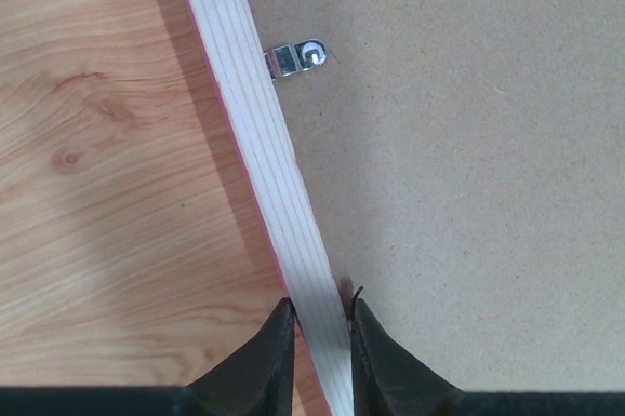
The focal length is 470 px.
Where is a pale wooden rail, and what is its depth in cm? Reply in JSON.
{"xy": [265, 147], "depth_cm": 13.2}
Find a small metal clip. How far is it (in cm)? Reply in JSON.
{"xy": [297, 58], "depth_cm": 13.6}
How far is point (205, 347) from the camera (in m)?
0.154
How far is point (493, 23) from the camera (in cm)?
14.9
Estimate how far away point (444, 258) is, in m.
0.165
